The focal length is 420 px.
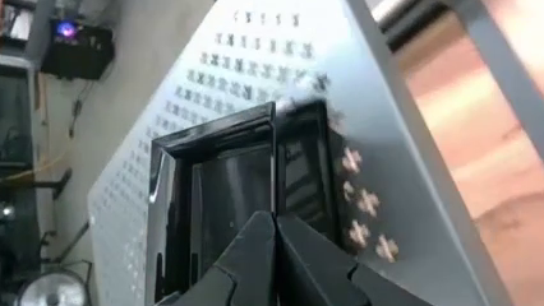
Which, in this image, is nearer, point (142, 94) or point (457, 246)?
point (457, 246)

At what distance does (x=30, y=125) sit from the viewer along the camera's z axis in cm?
465.8

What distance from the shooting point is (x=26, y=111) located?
4.703m

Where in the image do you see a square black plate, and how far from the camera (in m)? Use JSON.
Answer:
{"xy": [226, 211], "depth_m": 0.143}

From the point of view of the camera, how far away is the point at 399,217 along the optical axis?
0.131 meters

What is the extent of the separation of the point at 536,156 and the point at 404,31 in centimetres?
11.7

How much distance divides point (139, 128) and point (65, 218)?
4.341 metres

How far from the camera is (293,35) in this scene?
0.565 ft

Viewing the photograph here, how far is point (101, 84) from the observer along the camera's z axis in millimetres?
3403

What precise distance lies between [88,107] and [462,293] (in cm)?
393.2

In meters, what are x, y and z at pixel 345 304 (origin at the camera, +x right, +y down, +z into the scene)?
(0.011, 0.023, 0.063)

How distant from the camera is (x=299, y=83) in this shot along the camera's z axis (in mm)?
168

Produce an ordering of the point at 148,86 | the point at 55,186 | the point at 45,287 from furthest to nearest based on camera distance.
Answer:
the point at 55,186 → the point at 45,287 → the point at 148,86

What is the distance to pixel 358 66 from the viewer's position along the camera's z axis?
146 mm

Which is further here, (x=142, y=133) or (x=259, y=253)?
(x=142, y=133)

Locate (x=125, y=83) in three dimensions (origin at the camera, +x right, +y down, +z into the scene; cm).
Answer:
(-107.1, -50.8, 297.1)

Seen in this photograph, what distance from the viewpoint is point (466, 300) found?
11.4 cm

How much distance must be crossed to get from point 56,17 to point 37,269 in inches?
94.37
